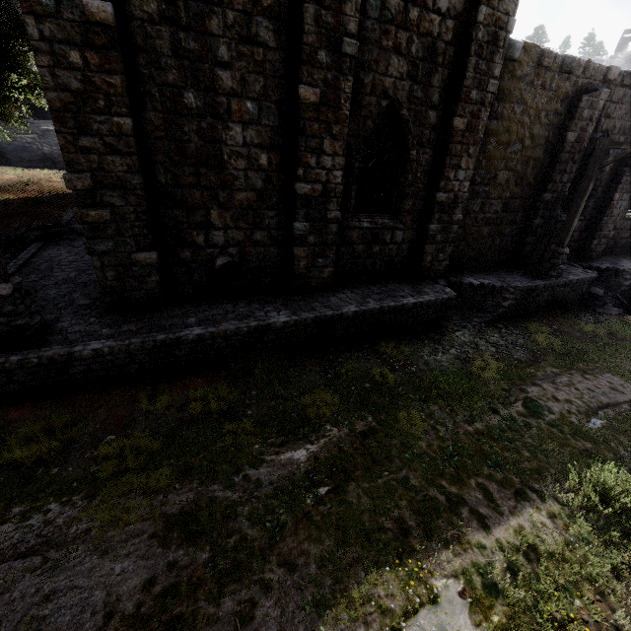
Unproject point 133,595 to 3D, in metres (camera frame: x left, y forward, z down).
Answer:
(2.07, 3.59, 3.20)

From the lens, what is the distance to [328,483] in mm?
5012

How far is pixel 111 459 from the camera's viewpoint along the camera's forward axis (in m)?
5.10

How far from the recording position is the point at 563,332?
11.1 meters

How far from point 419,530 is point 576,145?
13881 millimetres

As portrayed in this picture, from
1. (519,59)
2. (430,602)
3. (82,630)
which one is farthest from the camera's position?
(519,59)

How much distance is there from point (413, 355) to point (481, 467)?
11.4 ft

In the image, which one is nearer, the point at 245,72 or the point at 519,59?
the point at 245,72

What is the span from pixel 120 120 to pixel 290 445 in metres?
6.88

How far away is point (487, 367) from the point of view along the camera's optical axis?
8336 mm

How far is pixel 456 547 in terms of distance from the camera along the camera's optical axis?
4.39m

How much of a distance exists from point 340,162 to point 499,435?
23.8 feet

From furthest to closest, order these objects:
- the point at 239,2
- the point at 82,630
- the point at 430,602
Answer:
the point at 239,2 > the point at 430,602 > the point at 82,630

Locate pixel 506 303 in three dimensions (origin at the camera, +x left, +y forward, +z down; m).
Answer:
(-6.79, 11.23, -0.44)

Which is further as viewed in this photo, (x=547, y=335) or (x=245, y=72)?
(x=547, y=335)

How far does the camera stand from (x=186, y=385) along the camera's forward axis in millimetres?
6820

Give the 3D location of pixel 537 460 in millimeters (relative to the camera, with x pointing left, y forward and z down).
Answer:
(-4170, 5918, 2728)

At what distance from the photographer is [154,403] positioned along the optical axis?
6125 millimetres

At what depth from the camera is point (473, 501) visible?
16.6ft

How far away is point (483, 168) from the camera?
10.5 meters

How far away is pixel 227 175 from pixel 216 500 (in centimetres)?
673

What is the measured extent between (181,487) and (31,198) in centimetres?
2043
